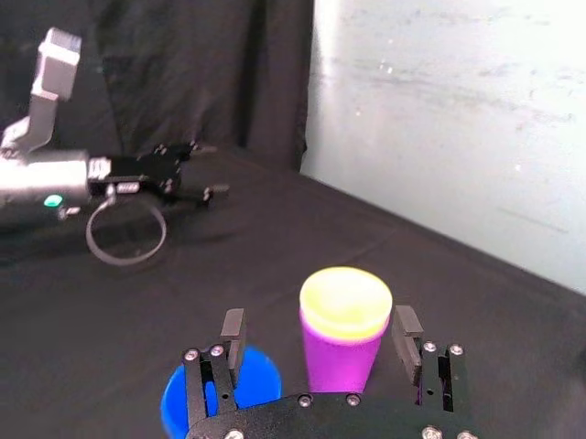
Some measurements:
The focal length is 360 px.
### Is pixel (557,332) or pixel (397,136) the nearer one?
pixel (557,332)

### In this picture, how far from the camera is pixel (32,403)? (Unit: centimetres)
27.5 cm

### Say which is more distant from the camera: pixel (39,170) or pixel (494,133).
pixel (494,133)

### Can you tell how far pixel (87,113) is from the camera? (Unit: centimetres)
72.7 cm

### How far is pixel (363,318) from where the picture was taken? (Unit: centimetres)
23.3 cm

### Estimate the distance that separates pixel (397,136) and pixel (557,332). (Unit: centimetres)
59.0 cm

